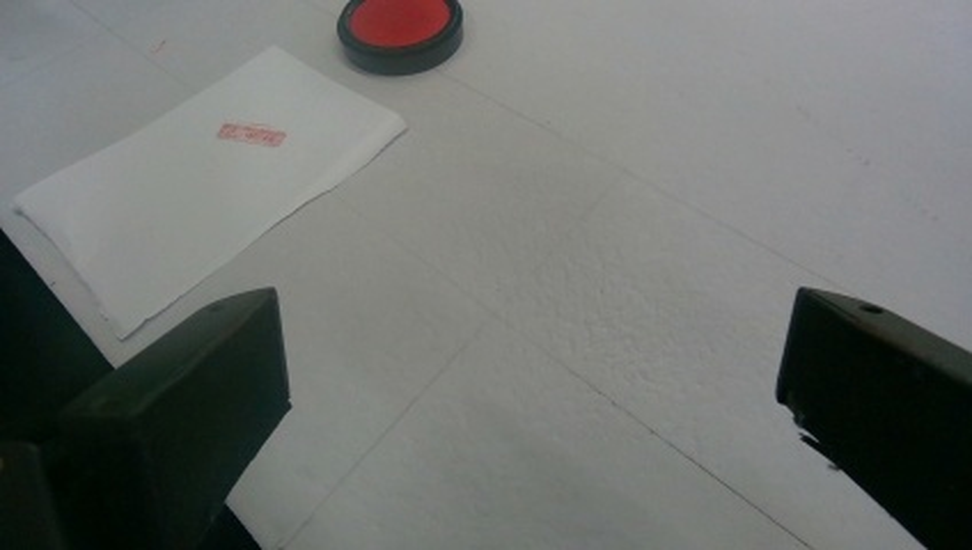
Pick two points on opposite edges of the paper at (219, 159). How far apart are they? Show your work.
Actual span ≈ 14.7 cm
Endpoints: (73, 265), (330, 80)
Apparent span = √((330 − 73)² + (265 − 80)²) = 317 px
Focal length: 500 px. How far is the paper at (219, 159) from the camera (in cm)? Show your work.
Distance from the camera = focal length × actual span / apparent span = 500 × 14.7 / 317 = 23.2 cm
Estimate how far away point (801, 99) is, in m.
0.241
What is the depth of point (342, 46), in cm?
28.0
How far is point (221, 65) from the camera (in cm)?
27.7
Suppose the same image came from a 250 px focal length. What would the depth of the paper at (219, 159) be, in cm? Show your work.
Distance from the camera = focal length × actual span / apparent span = 250 × 14.7 / 317 = 11.6 cm
